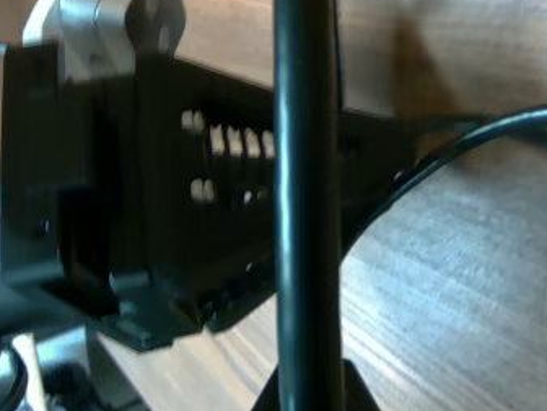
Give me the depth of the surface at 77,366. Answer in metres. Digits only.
2.267

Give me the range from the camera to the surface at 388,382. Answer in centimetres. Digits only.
25.0

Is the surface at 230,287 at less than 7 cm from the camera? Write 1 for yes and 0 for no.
0

